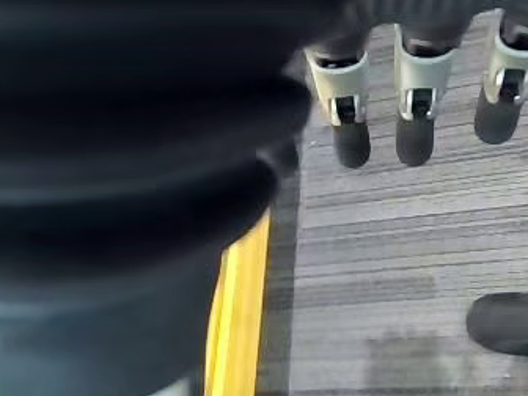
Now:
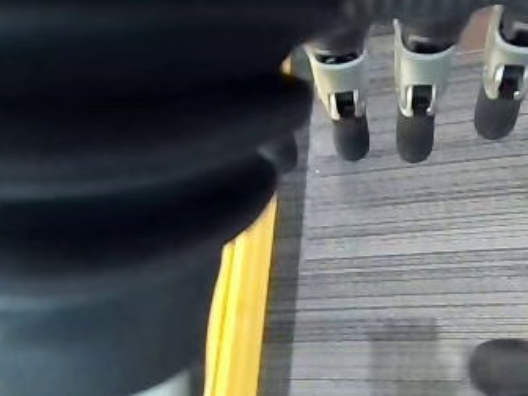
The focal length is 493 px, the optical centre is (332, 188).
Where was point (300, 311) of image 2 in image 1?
[299, 278]
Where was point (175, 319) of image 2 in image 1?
on the gripper
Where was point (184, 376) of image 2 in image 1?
on the gripper
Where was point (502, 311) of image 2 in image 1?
[497, 267]
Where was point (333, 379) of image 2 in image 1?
[333, 340]
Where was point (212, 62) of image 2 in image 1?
on the gripper
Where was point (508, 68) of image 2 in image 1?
on the gripper
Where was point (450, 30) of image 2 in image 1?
on the gripper
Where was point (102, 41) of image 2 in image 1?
on the gripper
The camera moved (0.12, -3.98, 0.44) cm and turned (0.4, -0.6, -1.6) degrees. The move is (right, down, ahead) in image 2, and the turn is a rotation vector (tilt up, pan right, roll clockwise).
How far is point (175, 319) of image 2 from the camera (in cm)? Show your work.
Same point in image 1: it moves with the camera, so can't triangulate
Estimated depth ≈ 7.9 cm
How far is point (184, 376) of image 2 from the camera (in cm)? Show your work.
Same point in image 1: it moves with the camera, so can't triangulate
Estimated depth ≈ 9.3 cm
